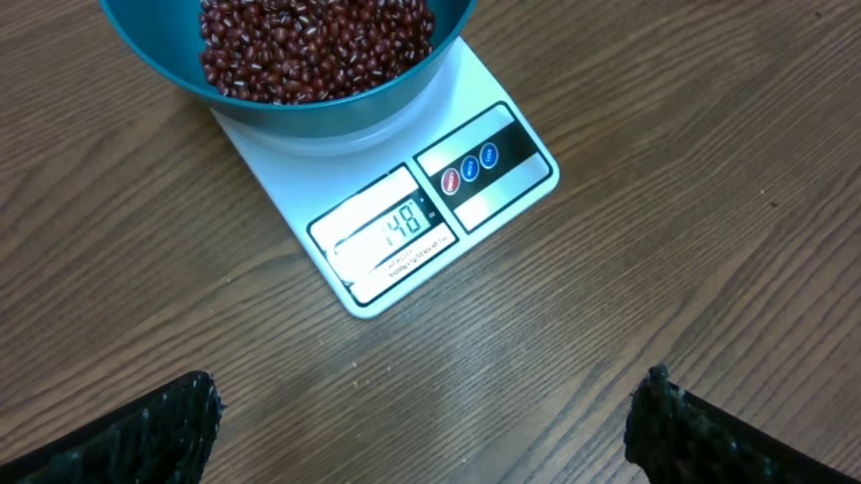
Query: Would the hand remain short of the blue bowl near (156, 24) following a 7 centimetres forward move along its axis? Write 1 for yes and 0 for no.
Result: 1
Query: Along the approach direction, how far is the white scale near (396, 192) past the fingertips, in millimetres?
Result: 166 millimetres
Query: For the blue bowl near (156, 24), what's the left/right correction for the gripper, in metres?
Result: 0.130 metres to the left
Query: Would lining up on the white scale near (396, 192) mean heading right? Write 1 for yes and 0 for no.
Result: 0
